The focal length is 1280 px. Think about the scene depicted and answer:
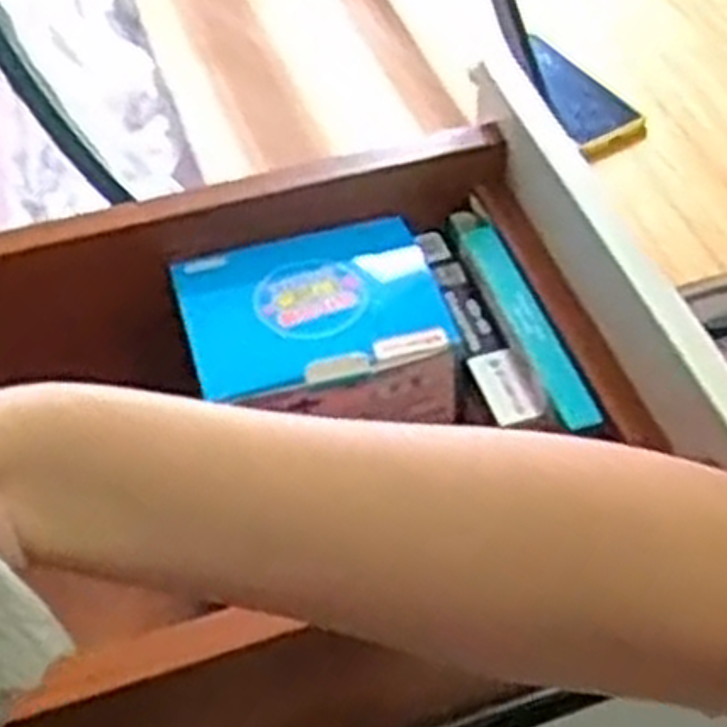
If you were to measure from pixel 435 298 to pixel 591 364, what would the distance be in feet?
0.30

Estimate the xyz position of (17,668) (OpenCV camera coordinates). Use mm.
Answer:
(-86, 76, 332)

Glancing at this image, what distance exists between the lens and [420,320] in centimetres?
65.5

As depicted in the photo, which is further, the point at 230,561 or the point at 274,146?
the point at 274,146

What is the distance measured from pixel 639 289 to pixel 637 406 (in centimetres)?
5.7

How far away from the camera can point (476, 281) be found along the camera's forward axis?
69.7 centimetres

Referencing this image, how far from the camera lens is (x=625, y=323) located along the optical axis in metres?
0.60

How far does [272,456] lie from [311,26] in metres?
1.01

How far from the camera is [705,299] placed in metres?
0.96

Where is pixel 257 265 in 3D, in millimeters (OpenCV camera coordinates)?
(-56, -52, 689)

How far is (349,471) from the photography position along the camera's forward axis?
0.35 m

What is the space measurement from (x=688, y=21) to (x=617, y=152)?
249mm

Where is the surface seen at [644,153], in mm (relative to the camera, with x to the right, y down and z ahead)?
(238, -178, 1063)

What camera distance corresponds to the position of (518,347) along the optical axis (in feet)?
2.15

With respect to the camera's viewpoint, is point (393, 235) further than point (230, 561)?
Yes

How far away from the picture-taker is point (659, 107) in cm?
111.8

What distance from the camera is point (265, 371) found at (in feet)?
2.09

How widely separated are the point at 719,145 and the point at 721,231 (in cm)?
12.5

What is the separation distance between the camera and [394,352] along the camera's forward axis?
25.39 inches

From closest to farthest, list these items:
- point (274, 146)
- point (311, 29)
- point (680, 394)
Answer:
point (680, 394)
point (274, 146)
point (311, 29)

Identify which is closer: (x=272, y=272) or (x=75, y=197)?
(x=272, y=272)

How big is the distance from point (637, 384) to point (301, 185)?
224mm

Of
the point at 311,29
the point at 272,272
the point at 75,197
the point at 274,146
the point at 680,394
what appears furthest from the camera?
the point at 311,29
